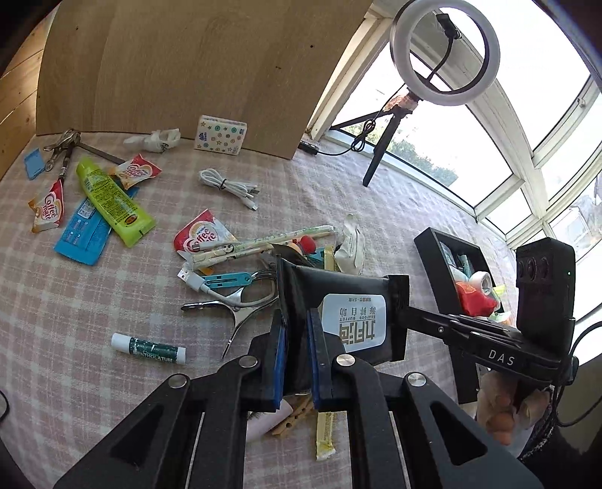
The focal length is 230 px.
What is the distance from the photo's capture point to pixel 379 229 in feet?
1.293

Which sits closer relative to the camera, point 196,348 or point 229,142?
point 196,348

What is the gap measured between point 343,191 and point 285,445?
1.296 ft

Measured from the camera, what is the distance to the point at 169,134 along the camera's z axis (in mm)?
260

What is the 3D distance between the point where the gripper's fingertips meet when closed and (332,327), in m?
0.023

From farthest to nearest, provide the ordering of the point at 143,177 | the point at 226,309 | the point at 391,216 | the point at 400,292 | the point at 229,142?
the point at 391,216
the point at 229,142
the point at 143,177
the point at 226,309
the point at 400,292

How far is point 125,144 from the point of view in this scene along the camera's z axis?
0.230 metres

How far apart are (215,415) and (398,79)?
24.28 inches

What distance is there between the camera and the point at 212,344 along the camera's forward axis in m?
0.191

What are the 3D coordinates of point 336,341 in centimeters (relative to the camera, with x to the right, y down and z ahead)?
(1.7, 3.6, 9.2)

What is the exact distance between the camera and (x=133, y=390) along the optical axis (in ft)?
0.444

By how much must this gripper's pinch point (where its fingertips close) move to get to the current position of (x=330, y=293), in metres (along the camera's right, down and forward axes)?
(0.020, -0.012, 0.005)

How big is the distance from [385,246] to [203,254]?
0.966 ft

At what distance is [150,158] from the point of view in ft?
0.857

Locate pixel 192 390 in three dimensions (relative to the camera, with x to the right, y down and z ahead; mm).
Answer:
(-37, 47, 65)

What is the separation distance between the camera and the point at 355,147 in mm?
426

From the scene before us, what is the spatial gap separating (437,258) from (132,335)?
1.547ft

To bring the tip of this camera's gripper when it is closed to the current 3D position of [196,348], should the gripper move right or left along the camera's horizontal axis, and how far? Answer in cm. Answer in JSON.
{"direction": "left", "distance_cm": 9.1}

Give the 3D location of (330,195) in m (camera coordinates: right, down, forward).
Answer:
(0.056, -0.103, 0.383)

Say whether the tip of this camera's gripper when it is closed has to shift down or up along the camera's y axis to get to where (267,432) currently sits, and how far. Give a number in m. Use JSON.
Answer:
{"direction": "down", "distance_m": 0.127}

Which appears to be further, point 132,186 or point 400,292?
point 132,186

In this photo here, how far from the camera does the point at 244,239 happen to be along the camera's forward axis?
265mm

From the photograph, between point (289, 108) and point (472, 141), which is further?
point (472, 141)

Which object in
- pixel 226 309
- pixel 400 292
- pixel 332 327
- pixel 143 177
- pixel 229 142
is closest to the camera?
pixel 332 327

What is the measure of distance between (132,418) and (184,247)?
195mm

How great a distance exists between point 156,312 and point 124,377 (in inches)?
2.83

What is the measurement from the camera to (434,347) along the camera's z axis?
0.308m
